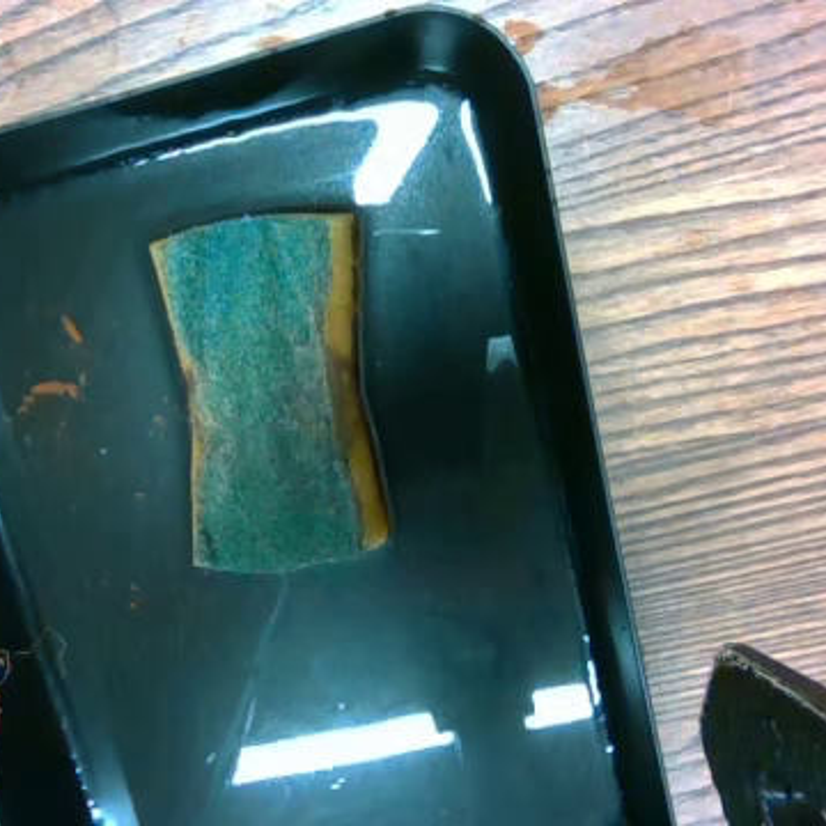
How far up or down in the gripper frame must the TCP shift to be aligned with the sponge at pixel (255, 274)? up 0.024m
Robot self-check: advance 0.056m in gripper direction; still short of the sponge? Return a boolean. true
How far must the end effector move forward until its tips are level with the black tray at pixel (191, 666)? 0.113m
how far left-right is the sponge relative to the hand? left 0.023m
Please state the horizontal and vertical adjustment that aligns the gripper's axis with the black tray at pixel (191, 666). left 0.050m, then down 0.105m
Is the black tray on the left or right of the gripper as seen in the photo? left
